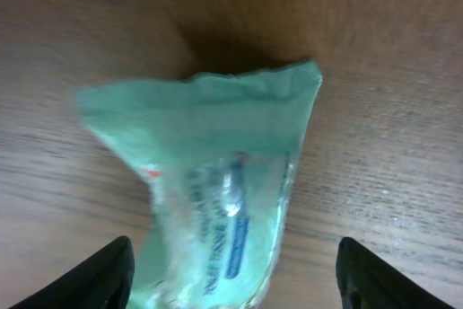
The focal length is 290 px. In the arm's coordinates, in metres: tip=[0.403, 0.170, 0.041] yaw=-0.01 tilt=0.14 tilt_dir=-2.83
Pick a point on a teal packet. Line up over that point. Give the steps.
Teal packet: at (205, 133)
Spot straight below the gripper: (232, 243)
Offset right in the image ~ -0.011 m
Offset up in the image ~ 0.035 m
Image right, in the arm's axes = (cos(yaw), sin(yaw)) = (cos(-0.01), sin(-0.01)) = (1.000, -0.010)
Image up, in the arm's axes = (-sin(yaw), cos(yaw)) = (0.010, 1.000)
Move = offset right * image right + offset up * image up = -0.011 * (1.000, -0.010) + 0.035 * (0.010, 1.000) = (-0.011, 0.035) m
Target = tip + move = (0.403, 0.170) + (-0.011, 0.035) = (0.392, 0.205) m
Length of the move = sqrt((-0.011)**2 + 0.035**2) = 0.037 m
Lined up already (within 0.02 m)? 0.037 >= 0.02, so no
